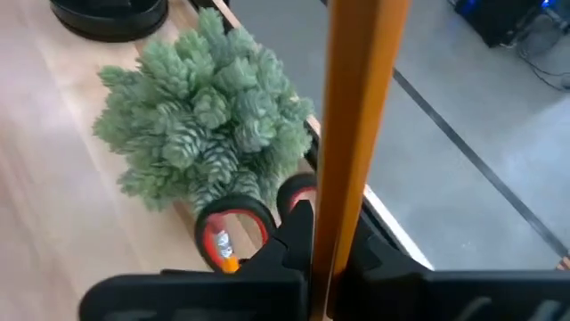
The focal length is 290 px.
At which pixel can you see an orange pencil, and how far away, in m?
[356, 134], 0.046 m

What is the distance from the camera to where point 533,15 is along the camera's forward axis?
2037 millimetres

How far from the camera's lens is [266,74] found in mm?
189

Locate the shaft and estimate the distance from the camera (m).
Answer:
(334, 241), 0.062 m

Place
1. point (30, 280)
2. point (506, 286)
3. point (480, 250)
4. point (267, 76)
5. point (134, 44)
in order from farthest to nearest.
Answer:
1. point (480, 250)
2. point (134, 44)
3. point (30, 280)
4. point (267, 76)
5. point (506, 286)

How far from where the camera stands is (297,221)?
0.275ft

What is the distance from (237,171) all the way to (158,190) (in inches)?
1.98

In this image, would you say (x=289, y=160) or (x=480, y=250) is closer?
(x=289, y=160)

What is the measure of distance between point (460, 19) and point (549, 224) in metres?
1.621

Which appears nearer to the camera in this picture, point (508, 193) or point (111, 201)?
point (111, 201)

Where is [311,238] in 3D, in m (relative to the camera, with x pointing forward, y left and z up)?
(0.073, -0.005, -0.019)

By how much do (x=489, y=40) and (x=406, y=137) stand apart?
128.5cm

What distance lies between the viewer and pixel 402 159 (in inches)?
58.82

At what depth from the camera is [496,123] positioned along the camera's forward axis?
177.7 centimetres

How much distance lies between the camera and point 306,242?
0.071 metres

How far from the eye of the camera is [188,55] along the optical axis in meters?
0.175

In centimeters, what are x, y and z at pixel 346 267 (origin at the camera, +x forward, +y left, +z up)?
(6.6, -1.3, -2.4)

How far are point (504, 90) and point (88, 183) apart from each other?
2.403m

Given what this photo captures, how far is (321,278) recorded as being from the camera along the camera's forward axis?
7.0 centimetres
